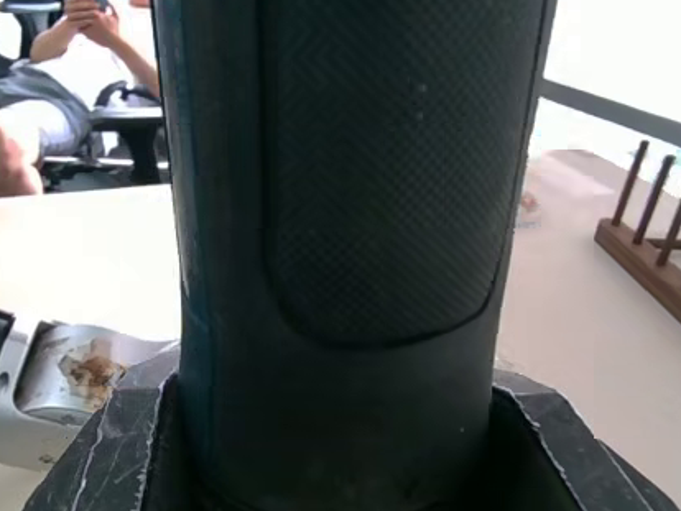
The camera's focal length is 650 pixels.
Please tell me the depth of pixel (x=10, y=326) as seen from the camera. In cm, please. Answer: 24.6 cm.
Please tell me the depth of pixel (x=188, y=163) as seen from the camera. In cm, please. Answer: 6.1 cm.
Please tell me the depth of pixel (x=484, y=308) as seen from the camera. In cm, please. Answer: 6.9 cm.
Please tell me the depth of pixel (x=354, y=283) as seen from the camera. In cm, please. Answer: 6.1 cm.
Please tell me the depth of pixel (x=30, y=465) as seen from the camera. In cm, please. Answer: 24.7 cm.
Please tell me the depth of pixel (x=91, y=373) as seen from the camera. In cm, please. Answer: 24.8 cm.
